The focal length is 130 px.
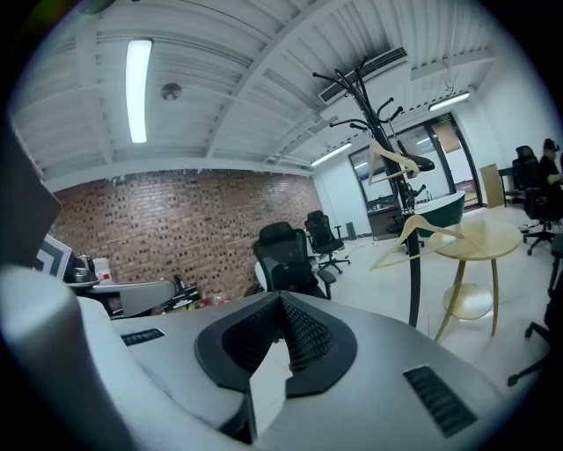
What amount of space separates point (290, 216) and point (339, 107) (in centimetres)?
311.0

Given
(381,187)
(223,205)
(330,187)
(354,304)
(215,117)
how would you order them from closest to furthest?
1. (354,304)
2. (215,117)
3. (223,205)
4. (381,187)
5. (330,187)

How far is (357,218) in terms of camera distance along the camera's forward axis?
15.664ft

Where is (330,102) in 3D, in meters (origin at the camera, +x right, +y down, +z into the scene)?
(0.948, -2.175, 1.838)

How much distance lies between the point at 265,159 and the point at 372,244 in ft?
13.527

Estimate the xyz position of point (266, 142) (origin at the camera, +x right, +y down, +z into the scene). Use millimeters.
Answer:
(-292, -2182, 3292)

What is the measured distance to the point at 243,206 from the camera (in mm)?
3140

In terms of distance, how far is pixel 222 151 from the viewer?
3.033m

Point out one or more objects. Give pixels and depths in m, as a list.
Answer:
- stand [398,185]: 0.490 m

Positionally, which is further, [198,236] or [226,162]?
[226,162]

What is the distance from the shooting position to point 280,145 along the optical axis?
3.215 m

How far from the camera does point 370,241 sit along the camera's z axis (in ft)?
12.658

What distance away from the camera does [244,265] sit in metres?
2.821

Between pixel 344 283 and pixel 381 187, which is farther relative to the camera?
pixel 381 187

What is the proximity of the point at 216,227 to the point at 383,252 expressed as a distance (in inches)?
153.81

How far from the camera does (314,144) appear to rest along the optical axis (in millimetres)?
3956

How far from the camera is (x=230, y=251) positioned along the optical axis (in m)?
2.688

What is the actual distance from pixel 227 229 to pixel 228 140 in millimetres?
2078
